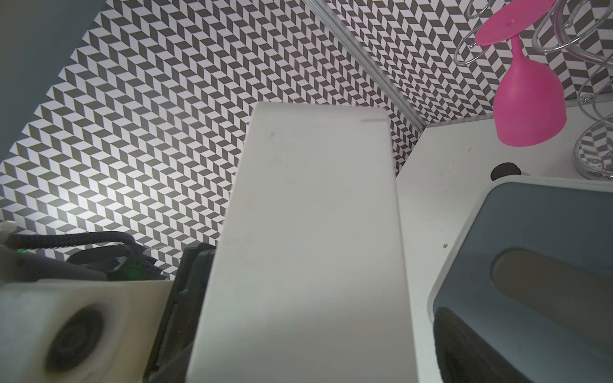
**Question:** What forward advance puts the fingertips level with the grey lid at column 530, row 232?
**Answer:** 52 mm from the fingertips.

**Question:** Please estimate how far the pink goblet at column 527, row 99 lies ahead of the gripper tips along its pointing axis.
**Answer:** Still 262 mm.

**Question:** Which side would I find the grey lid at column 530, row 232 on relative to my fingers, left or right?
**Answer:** For the grey lid at column 530, row 232, it's right.

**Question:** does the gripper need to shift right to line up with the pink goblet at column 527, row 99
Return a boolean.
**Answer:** true

